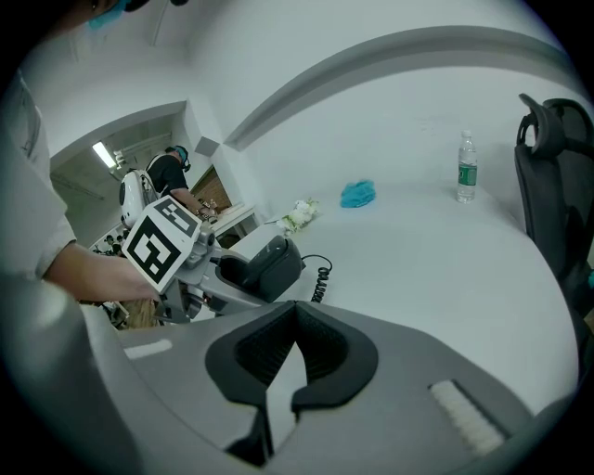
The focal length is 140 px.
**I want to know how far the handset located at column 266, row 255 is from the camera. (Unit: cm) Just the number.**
16.7

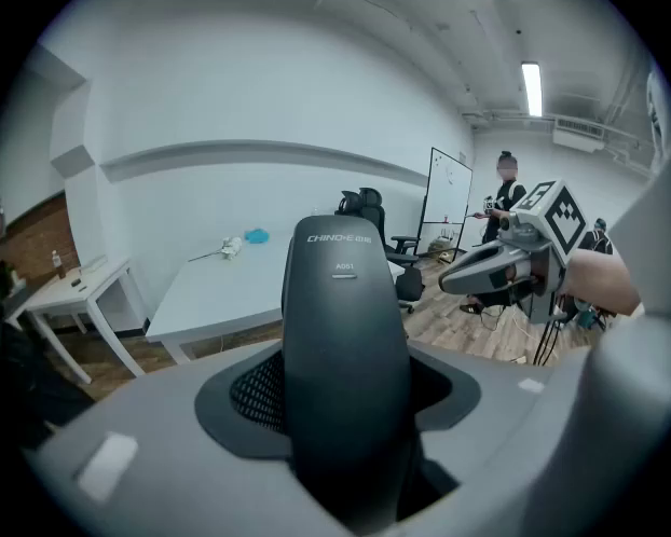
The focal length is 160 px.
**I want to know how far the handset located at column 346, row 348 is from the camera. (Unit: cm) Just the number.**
7.9

